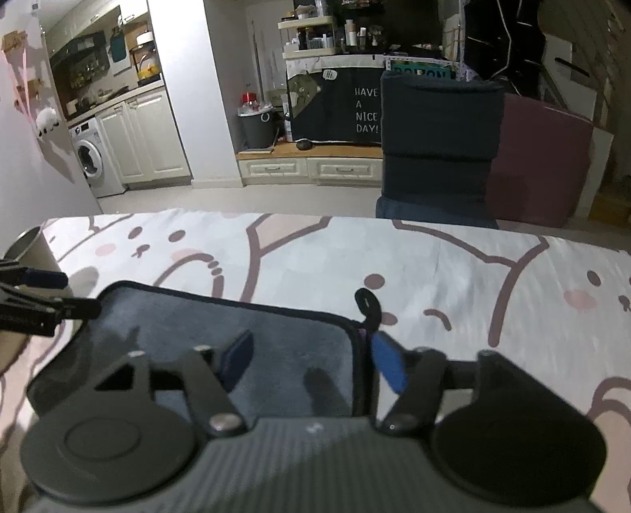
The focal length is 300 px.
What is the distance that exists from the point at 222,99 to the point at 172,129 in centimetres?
53.4

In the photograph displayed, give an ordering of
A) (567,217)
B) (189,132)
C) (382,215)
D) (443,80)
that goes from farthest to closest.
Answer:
1. (189,132)
2. (567,217)
3. (382,215)
4. (443,80)

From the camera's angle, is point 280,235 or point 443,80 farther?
point 443,80

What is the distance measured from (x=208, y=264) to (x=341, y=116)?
1686 mm

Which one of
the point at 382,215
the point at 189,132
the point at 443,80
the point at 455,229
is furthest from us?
the point at 189,132

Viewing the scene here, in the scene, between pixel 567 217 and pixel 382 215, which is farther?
pixel 567 217

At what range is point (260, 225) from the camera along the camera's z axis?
366 millimetres

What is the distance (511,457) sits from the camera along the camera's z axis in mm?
37

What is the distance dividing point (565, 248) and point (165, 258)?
50.9 cm

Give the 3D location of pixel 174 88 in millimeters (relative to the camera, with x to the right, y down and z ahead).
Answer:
(-980, -1183, 1676)

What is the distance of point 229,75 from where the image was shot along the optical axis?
1.693m

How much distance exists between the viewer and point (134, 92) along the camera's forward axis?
1731mm

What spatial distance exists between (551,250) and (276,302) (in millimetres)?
328

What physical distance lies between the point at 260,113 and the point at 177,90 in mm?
640

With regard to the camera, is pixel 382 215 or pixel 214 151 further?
pixel 214 151

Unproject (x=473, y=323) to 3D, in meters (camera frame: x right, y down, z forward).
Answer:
(0.137, 0.057, 0.228)

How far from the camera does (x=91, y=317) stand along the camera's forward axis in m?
0.192

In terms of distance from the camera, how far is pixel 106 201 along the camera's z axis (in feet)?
8.011

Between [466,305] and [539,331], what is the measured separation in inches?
3.13

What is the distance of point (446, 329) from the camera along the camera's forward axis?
0.229m

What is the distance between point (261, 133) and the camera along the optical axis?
1911 mm

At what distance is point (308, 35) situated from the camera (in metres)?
1.451

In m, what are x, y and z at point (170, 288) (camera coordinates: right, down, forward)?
(-0.161, 0.035, 0.300)
